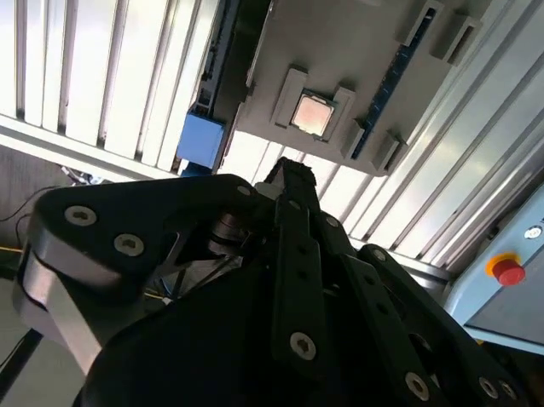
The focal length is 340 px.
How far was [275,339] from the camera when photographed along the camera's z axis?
63mm

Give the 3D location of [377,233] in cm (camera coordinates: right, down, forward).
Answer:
(12.8, 3.7, 41.1)

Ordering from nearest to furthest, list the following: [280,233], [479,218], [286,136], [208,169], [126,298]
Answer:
[126,298]
[280,233]
[208,169]
[286,136]
[479,218]

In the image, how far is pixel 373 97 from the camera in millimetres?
314

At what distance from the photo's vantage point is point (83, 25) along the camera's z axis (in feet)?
0.96

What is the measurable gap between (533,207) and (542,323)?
205 millimetres

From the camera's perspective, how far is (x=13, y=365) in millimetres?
903

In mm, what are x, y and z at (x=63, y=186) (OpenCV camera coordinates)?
(-838, -70, 1345)

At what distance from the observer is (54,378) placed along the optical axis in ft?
3.66

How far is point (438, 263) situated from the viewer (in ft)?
1.43

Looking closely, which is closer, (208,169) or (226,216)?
(226,216)

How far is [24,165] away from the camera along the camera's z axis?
1307mm

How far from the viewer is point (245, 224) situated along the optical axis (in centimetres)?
11.1

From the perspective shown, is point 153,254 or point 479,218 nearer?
point 153,254

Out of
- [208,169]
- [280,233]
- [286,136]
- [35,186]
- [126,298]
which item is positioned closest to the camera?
[126,298]

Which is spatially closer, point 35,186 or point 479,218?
point 479,218

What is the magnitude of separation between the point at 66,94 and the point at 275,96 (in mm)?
207

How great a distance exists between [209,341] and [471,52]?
0.34 meters

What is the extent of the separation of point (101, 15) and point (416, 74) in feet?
0.92

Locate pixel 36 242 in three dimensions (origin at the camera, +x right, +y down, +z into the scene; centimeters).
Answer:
(-5.0, 0.8, 7.0)

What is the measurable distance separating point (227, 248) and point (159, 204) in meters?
0.03

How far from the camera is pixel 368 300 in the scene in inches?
3.38

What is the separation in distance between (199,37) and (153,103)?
79 mm
